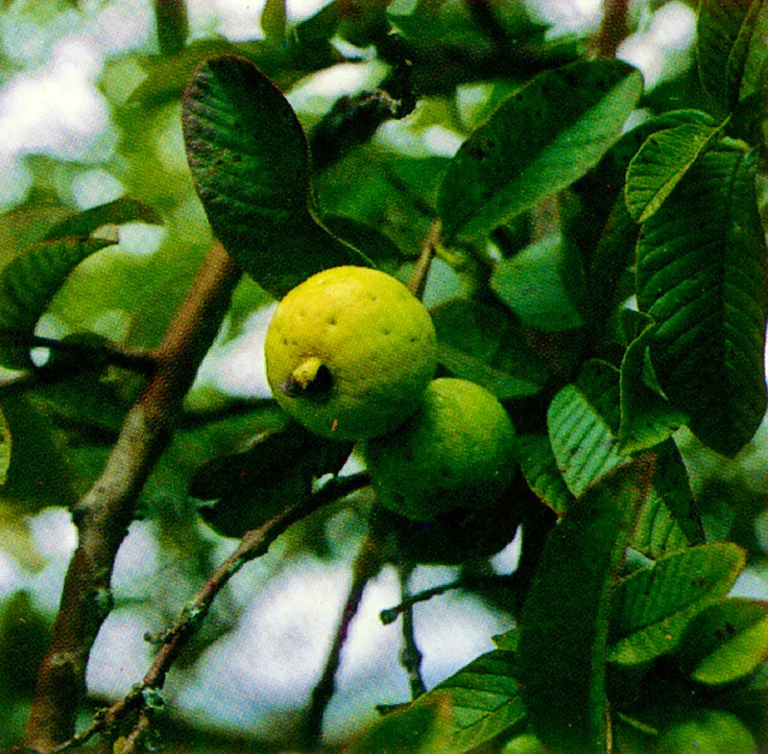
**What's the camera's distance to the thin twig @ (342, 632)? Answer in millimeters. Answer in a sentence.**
Seen from the camera, the thin twig @ (342, 632) lies at a depth of 516 mm.

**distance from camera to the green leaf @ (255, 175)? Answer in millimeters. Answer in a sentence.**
The distance from the camera to the green leaf @ (255, 175) is 438 mm.

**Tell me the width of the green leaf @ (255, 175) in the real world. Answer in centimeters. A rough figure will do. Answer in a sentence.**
A gripper closing on the green leaf @ (255, 175) needs an opening of about 4 cm.

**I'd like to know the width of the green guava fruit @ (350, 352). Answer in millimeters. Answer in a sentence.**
To grasp the green guava fruit @ (350, 352), the gripper must open about 50 mm.

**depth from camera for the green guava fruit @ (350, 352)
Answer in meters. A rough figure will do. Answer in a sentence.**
The z-distance from the camera to the green guava fruit @ (350, 352) is 0.40 m.

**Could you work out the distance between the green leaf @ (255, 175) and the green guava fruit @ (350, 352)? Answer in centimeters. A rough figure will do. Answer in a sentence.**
The segment joining the green leaf @ (255, 175) and the green guava fruit @ (350, 352) has a length of 7 cm.

